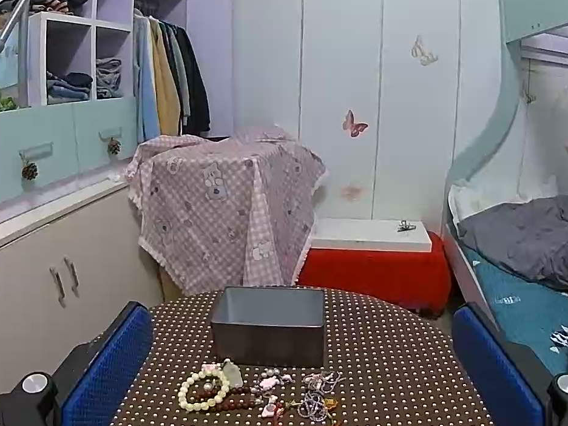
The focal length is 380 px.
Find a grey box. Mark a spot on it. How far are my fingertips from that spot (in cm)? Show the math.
Where the fingertips would meet: at (303, 305), depth ≈ 12.9 cm
Grey box: at (256, 324), depth ≈ 43.2 cm
Forward = object depth - fingertip depth = 43.2 - 12.9 = 30.3 cm
Right of the fingertips ≈ -5.3 cm
Down from the fingertips ≈ 11.1 cm
Total distance = sqrt(forward^2 + right^2 + down^2) = sqrt(30.3^2 + (-5.3)^2 + 11.1^2) = 32.7 cm
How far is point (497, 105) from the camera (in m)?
1.644
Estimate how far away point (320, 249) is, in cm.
166.2
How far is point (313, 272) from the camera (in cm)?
166.9
